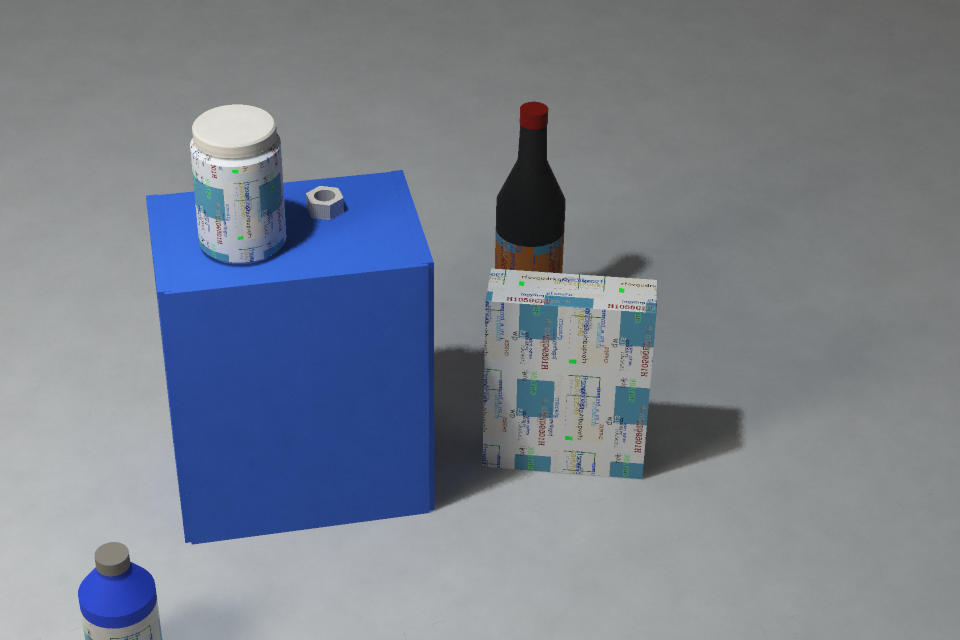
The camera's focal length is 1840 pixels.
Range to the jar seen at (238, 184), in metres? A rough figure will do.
1.6

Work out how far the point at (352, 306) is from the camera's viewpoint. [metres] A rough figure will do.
1.7

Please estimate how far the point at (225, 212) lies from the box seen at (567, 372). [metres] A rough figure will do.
0.4

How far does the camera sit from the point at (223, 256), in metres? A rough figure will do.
1.7

